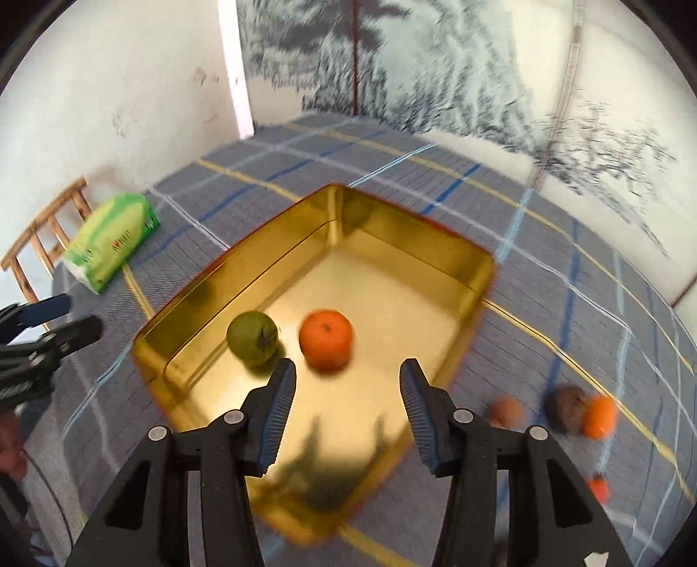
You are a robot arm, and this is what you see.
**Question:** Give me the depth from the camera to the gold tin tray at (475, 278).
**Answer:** It's roughly 8.5 inches from the lens.

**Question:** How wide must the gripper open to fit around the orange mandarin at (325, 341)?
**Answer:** 1.5 inches, roughly.

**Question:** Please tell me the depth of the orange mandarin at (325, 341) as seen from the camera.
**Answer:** Roughly 6.8 inches from the viewpoint.

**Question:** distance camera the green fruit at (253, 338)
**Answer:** Somewhere near 6.6 inches.

